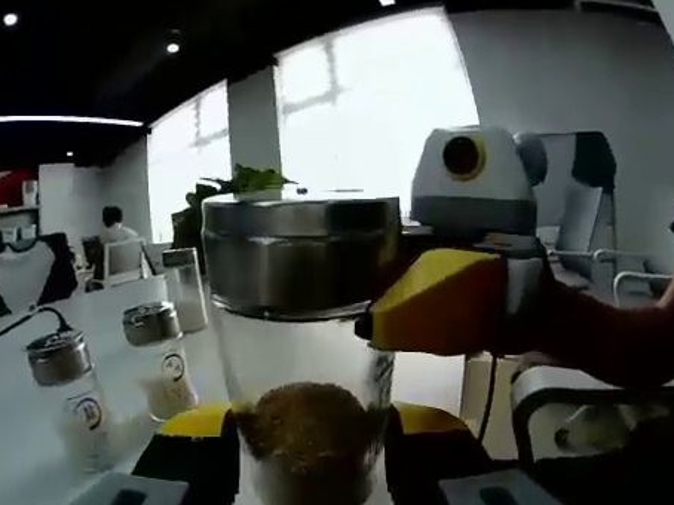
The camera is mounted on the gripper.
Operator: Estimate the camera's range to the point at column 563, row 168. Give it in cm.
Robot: 168.2
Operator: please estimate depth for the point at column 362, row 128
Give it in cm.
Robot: 241.2
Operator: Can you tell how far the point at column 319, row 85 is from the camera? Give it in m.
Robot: 2.513
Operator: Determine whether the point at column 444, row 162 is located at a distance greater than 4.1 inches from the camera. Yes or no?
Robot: Yes
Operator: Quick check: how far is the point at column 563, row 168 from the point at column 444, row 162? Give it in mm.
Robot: 2204
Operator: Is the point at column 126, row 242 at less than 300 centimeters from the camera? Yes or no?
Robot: Yes
